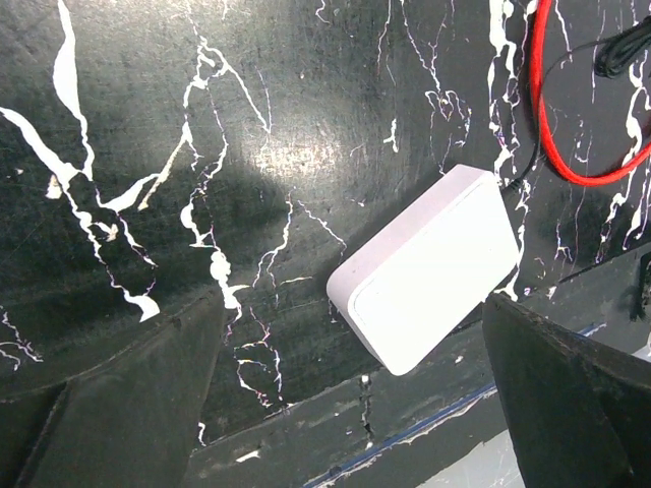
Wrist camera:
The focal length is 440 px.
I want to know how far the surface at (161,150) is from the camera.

Approximately 16.7 cm.

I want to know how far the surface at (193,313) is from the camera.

Approximately 12.6 cm.

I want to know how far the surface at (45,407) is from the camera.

Approximately 6.8 cm.

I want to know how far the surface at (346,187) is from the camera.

Approximately 20.8 cm.

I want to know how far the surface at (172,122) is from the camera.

Approximately 16.6 cm.

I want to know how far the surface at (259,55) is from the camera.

Approximately 17.2 cm.

